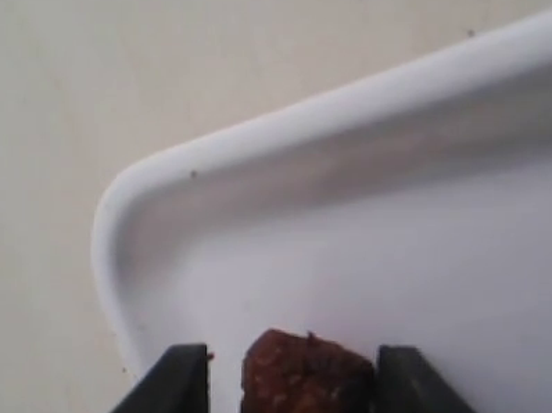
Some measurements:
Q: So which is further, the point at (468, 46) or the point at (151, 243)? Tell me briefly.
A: The point at (151, 243).
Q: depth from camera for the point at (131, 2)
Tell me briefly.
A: About 0.137 metres from the camera.
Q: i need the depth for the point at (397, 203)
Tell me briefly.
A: Approximately 0.113 metres.
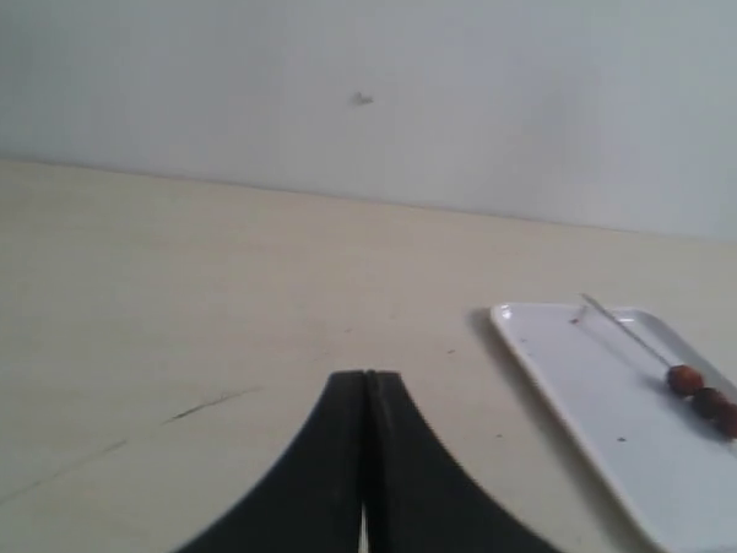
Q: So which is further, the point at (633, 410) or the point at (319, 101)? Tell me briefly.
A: The point at (319, 101).
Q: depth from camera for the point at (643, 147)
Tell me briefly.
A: About 0.753 metres from the camera.
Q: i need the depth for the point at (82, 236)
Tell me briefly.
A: Approximately 0.535 metres.
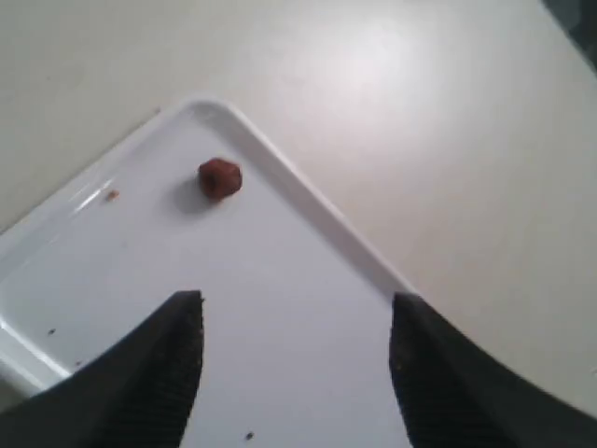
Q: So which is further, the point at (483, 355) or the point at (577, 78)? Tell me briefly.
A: The point at (577, 78).
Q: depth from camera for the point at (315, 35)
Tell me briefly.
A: About 0.389 metres from the camera.
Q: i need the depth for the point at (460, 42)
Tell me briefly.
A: Approximately 0.524 metres.
